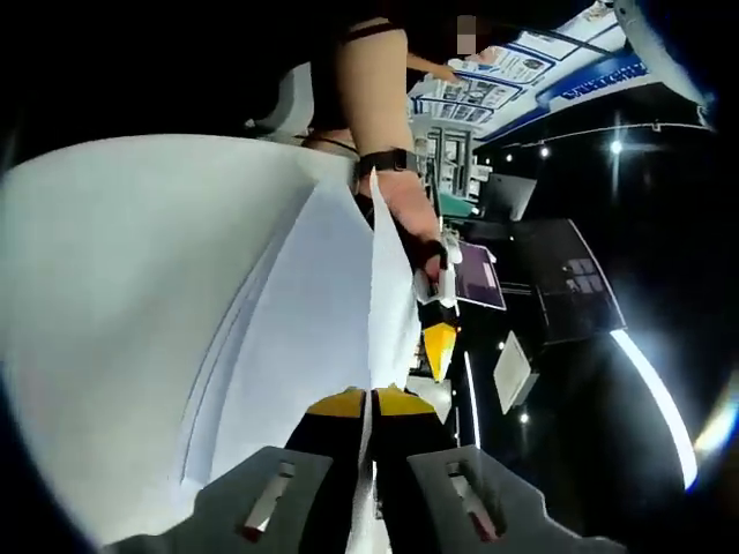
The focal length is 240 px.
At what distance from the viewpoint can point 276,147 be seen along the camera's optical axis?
4.06 inches

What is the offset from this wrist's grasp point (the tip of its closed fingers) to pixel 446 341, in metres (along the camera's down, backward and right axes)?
(-0.005, -0.065, 0.052)

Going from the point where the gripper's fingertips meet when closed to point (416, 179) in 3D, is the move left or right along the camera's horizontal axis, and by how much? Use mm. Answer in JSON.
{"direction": "right", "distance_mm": 36}

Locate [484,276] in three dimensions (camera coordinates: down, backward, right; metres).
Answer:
(-0.015, -0.787, 0.399)

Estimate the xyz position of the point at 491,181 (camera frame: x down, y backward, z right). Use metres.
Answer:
(-0.615, -1.292, 0.752)

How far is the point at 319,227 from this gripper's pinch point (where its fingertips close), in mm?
116

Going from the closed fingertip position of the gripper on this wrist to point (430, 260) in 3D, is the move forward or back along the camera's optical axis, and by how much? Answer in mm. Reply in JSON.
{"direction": "forward", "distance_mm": 101}

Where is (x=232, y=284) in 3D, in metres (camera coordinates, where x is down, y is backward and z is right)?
(0.002, -0.090, -0.058)

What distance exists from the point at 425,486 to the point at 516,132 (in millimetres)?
4914

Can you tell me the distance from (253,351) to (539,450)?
3.660 metres

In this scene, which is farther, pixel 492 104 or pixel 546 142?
pixel 546 142

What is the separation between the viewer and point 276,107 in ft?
0.723

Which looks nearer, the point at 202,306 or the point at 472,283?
the point at 202,306

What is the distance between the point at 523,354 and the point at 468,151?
3896mm

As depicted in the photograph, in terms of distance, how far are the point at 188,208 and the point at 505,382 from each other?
3.896 m

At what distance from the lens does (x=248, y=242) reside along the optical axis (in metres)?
0.098

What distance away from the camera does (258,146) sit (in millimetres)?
88

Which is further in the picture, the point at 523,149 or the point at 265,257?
the point at 523,149

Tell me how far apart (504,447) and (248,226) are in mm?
4450

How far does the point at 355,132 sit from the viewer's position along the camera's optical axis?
230mm

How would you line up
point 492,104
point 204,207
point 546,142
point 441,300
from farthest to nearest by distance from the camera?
point 546,142
point 492,104
point 441,300
point 204,207

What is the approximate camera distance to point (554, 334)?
0.561m

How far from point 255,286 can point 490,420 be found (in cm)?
479.4

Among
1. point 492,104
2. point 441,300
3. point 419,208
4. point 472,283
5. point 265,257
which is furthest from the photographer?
point 492,104

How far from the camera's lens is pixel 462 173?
4.408 m

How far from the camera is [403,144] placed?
0.751 ft

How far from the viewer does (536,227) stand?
86.5 centimetres
